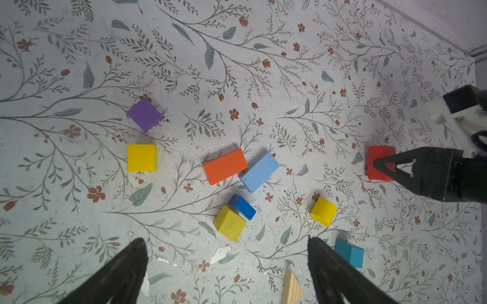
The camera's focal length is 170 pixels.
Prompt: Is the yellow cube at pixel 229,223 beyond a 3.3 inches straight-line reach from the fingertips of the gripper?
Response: yes

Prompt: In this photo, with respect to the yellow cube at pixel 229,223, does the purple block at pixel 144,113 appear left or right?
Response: left

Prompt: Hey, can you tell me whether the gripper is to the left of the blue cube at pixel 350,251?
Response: yes

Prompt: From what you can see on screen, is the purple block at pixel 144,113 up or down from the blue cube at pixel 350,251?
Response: up

